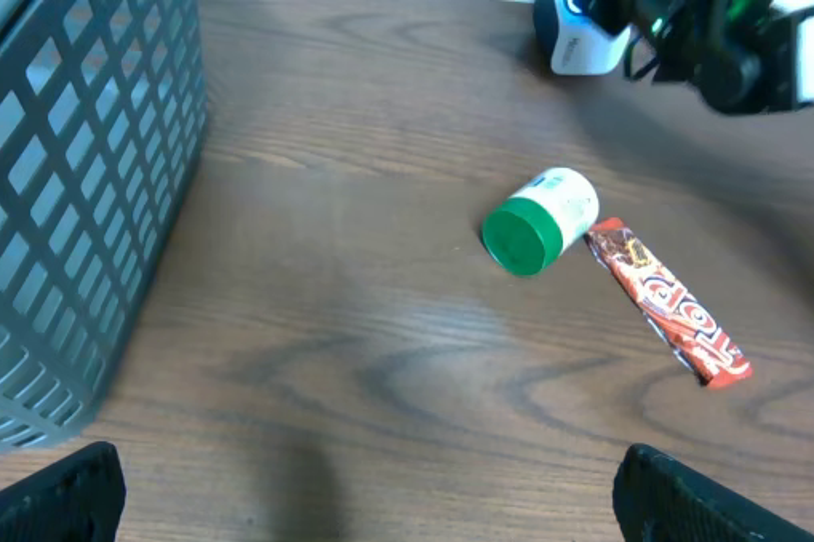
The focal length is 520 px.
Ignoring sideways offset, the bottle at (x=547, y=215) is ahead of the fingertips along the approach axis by 33.3 centimeters.
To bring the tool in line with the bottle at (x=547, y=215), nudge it right.
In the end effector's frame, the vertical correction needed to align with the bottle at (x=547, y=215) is 5.8 centimeters down.
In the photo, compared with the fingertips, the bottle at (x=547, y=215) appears higher.
